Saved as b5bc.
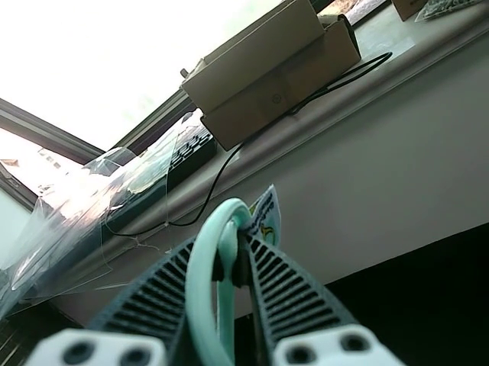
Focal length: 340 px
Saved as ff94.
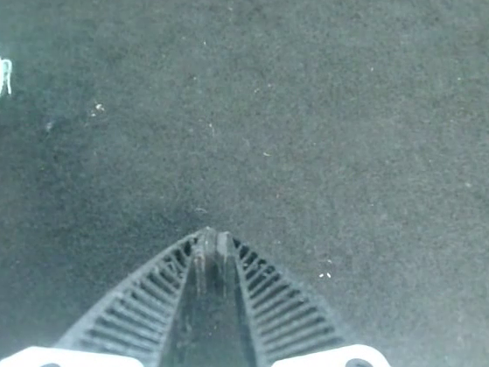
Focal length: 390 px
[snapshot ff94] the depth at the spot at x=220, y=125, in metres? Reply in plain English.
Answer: About 0.166 metres from the camera.
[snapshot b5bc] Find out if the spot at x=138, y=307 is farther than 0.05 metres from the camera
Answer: Yes
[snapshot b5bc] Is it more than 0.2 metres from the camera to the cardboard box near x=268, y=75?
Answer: Yes
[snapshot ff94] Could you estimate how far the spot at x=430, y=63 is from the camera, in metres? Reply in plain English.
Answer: Estimated at 0.165 metres.
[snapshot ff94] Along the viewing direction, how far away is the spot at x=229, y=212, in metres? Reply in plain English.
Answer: It's 0.160 metres away.
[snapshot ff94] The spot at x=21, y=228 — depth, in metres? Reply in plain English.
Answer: 0.163 metres.
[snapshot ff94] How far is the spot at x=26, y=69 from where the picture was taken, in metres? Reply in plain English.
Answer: The spot at x=26, y=69 sits about 0.175 metres away.
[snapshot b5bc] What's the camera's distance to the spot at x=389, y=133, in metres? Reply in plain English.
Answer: It's about 0.382 metres away.
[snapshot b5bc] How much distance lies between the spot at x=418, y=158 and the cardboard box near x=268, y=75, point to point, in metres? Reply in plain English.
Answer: 0.199 metres
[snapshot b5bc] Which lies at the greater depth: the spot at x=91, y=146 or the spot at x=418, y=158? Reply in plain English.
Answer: the spot at x=91, y=146
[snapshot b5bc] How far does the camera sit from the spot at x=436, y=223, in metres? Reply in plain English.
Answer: About 0.455 metres.
